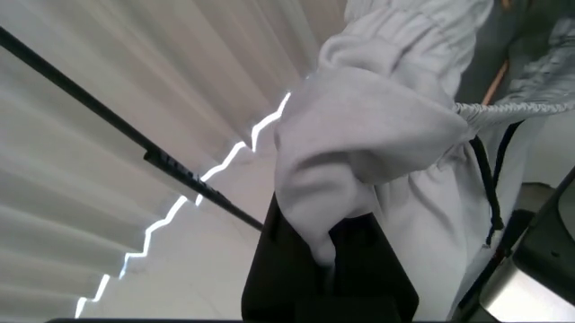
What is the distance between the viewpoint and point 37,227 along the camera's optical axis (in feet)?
3.764

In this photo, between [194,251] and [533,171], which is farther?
[194,251]

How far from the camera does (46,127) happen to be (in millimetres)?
1002

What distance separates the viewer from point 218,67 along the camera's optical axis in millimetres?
1272

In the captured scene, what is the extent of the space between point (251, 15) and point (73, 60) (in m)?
0.680

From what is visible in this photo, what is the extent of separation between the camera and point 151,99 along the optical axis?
3.884ft

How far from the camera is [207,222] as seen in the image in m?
1.415

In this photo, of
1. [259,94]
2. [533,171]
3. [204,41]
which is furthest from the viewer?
[259,94]

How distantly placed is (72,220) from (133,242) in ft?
1.032

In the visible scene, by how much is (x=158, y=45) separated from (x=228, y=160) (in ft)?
2.156

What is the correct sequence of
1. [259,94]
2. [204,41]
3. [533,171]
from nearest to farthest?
[533,171], [204,41], [259,94]

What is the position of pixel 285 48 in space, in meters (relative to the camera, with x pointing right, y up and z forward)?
(-0.002, 0.545, 1.390)

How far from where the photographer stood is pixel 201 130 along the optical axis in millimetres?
1397

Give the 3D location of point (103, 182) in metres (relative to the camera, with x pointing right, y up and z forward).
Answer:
(-0.770, -0.083, 1.228)

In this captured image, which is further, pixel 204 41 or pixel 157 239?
pixel 157 239

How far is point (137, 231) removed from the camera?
146.6 cm

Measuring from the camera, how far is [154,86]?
1160mm

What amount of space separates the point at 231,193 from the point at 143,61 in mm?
696

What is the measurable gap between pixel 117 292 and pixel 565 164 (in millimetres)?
1911

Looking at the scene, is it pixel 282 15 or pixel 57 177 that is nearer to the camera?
pixel 57 177

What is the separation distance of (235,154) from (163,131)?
0.393 m

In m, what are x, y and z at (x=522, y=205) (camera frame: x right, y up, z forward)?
(0.566, -0.103, 0.691)

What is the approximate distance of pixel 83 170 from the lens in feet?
3.775
